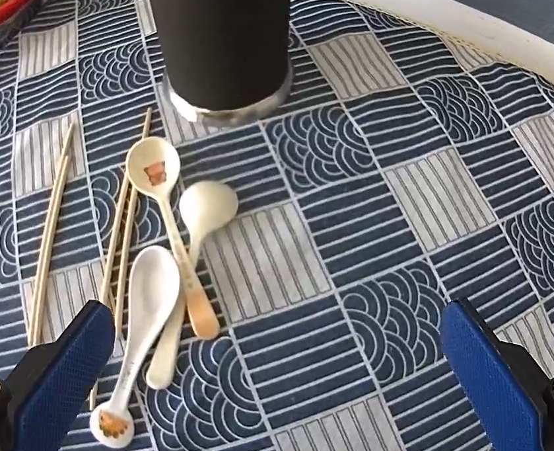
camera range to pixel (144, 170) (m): 0.303
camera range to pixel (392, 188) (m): 0.307
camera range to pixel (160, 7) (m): 0.240
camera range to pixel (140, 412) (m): 0.238
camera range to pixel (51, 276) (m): 0.272
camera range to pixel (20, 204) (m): 0.295
